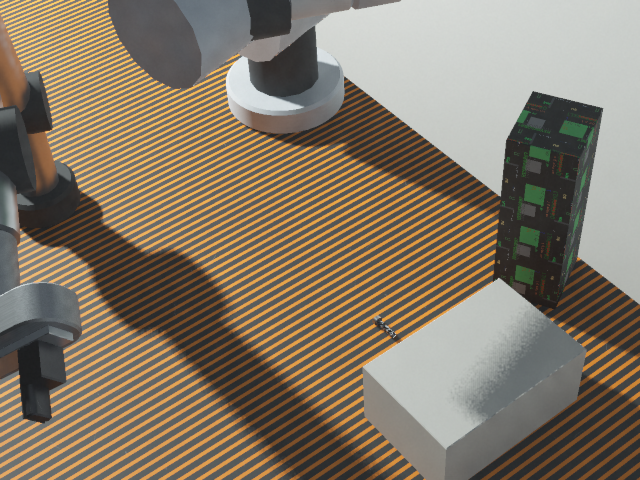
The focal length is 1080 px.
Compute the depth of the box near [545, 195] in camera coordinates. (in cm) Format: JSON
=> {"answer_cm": 97.5}
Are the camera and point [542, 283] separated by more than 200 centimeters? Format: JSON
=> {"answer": false}
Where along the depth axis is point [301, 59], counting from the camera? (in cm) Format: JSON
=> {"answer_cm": 124.7}
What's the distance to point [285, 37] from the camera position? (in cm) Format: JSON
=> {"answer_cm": 117.9}
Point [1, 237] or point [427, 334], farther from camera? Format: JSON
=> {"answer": "point [427, 334]"}
